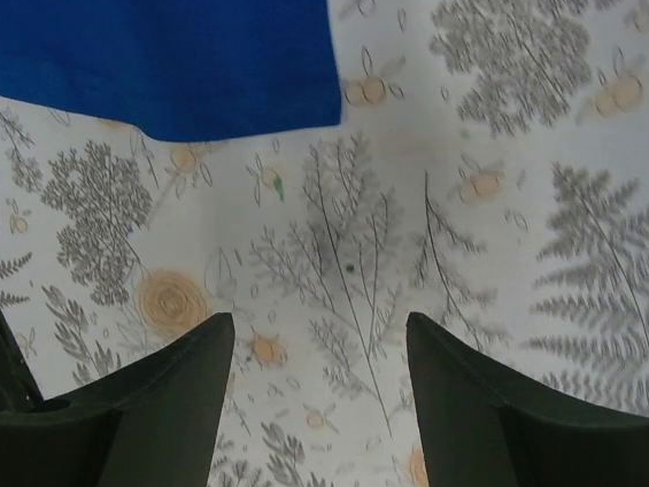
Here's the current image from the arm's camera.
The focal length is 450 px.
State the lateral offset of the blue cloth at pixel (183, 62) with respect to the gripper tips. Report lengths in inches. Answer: Left by 2.3 in.
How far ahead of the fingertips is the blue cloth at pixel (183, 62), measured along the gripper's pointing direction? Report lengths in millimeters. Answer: 107 mm.
